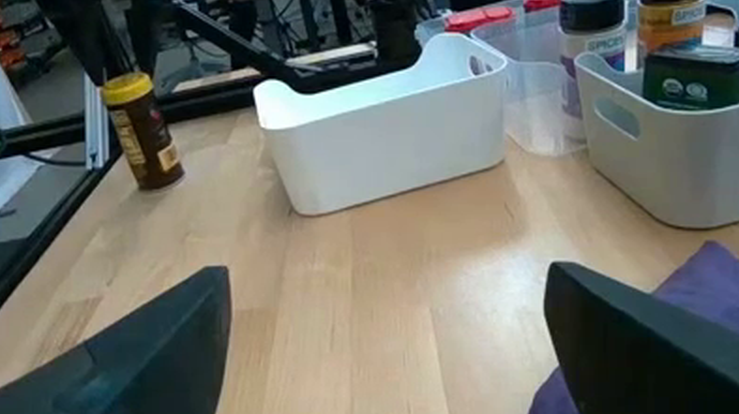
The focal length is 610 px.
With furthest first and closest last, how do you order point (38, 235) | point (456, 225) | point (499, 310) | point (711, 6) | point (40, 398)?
point (711, 6) → point (38, 235) → point (456, 225) → point (499, 310) → point (40, 398)

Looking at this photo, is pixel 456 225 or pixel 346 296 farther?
pixel 456 225

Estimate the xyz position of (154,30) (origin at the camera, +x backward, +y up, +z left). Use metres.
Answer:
(-0.569, 0.171, 0.209)

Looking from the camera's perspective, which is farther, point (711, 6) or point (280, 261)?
point (711, 6)

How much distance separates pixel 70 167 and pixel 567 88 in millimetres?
577

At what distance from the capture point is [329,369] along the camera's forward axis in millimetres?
337

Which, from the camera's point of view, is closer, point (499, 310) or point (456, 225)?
point (499, 310)

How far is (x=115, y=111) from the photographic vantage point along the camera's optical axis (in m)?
0.58

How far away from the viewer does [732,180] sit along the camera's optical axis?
14.45 inches

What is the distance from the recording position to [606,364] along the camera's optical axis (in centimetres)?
8.8

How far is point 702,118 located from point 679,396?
0.32 m

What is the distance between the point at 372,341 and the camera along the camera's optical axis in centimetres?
35.0

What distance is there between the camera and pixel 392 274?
1.323ft

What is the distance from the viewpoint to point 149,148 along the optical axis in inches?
23.29

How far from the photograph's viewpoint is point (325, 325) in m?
0.37

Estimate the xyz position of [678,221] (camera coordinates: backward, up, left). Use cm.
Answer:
(-38.7, -0.9, -18.9)

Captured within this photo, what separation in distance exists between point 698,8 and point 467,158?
0.21 meters

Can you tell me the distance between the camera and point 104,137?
0.72 metres

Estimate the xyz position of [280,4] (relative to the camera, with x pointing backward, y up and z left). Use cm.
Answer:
(-247.1, 84.0, 37.3)

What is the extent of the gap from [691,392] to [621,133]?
0.37 m

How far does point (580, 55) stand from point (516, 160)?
97 millimetres

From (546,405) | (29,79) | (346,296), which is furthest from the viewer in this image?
(29,79)

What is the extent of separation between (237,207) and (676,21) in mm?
387
